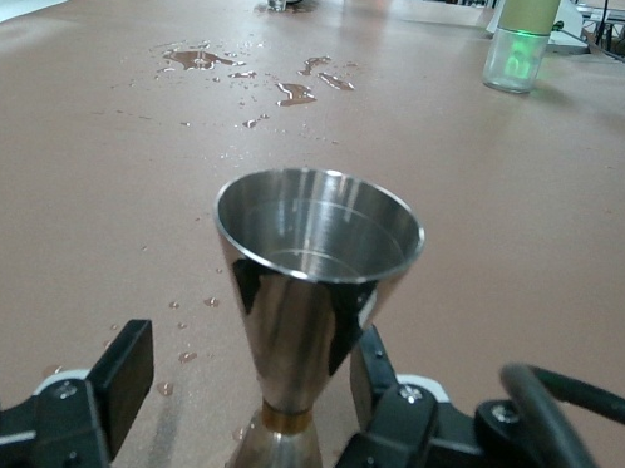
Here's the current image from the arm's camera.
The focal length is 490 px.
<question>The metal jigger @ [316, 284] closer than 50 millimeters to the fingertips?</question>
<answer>no</answer>
